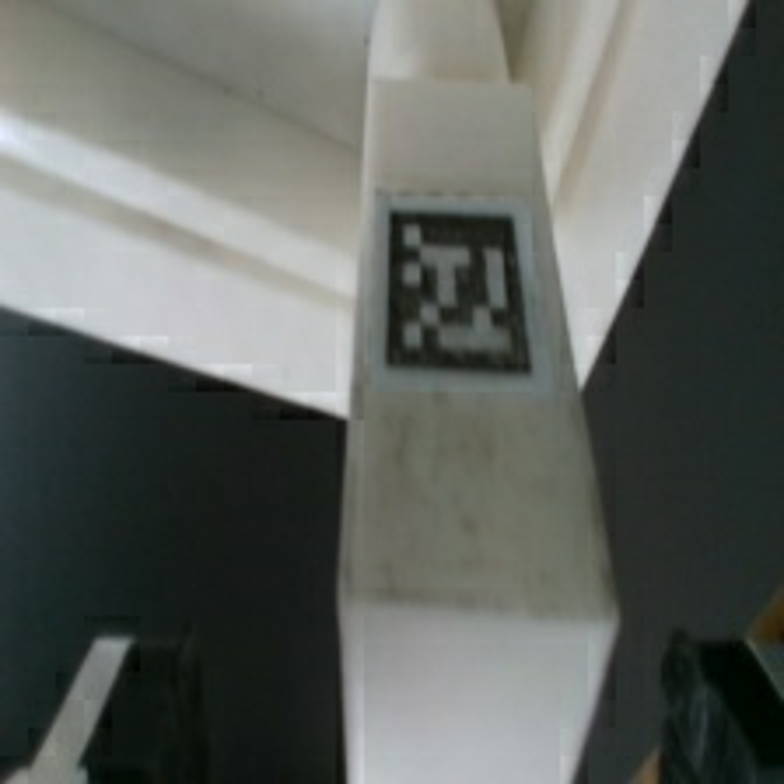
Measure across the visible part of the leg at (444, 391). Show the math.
Real size ≈ 3.0 cm
Edges: (355, 391), (575, 391)
Apparent size = 575 - 355 = 220 px
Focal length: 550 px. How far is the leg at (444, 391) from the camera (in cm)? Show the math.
Distance from the camera = focal length · real size / apparent size = 550 · 3.0 / 220 = 7.5 cm
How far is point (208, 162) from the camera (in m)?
0.127
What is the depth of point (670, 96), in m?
0.114
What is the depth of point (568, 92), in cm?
11.3
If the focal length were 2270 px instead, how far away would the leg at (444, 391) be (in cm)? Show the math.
Distance from the camera = focal length · real size / apparent size = 2270 · 3.0 / 220 = 31.0 cm
